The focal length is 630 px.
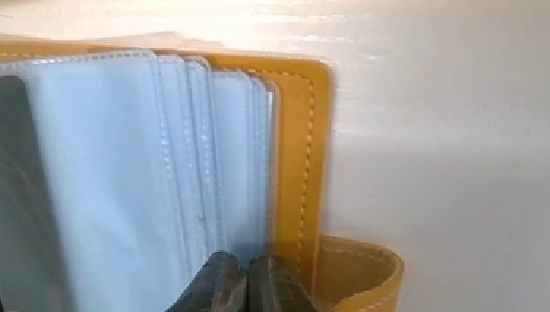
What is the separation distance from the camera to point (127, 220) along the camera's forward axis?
15.5 cm

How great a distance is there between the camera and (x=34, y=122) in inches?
6.01

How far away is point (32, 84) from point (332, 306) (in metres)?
0.090

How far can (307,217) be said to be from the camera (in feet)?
0.495

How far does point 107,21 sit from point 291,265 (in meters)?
0.074

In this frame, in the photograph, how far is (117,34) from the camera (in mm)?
152

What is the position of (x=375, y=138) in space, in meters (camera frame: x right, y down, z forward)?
(0.023, -0.004, 0.146)

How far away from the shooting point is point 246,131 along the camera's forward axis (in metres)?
0.146

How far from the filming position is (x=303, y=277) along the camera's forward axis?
0.503 feet

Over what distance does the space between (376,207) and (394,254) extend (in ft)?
0.040

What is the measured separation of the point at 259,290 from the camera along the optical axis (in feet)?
0.399

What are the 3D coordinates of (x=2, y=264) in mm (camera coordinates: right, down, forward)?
(-72, 28, 162)

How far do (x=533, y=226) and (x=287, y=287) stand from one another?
0.062 metres

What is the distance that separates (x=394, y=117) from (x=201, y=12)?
0.050 metres

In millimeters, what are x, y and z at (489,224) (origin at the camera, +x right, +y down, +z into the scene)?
(49, 16, 146)

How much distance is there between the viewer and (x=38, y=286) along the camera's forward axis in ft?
0.537

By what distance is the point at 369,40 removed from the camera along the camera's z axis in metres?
0.141

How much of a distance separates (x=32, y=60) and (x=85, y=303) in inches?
2.50
